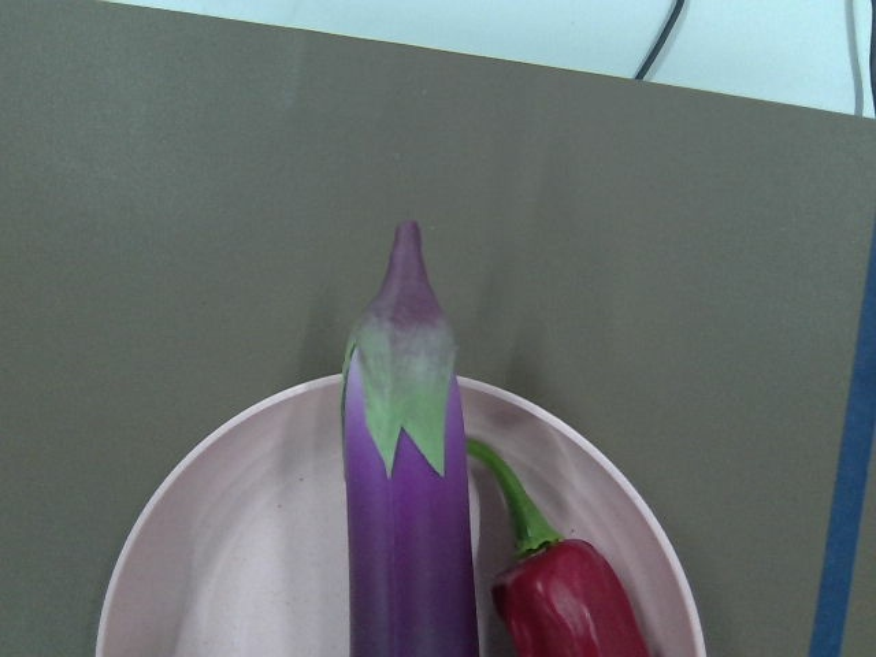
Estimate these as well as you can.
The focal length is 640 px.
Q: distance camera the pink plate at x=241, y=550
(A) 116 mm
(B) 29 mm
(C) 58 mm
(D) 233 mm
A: D
